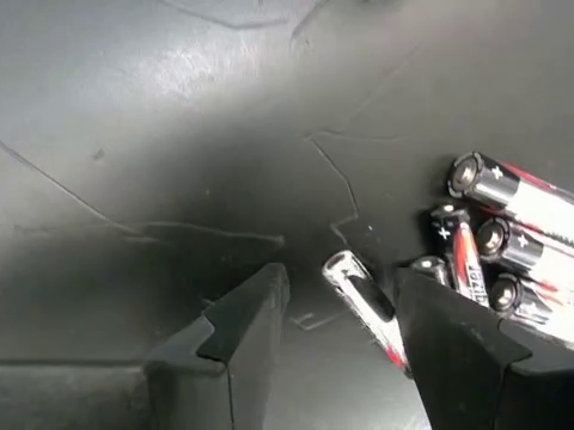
- lateral move to align with the dark battery located at 524,198: right 4.7 cm
- offset from gripper axis to the silver battery located at 531,255: right 5.0 cm, then up 1.3 cm
- Fingers up or down in cam image for the dark battery located at 524,198: up
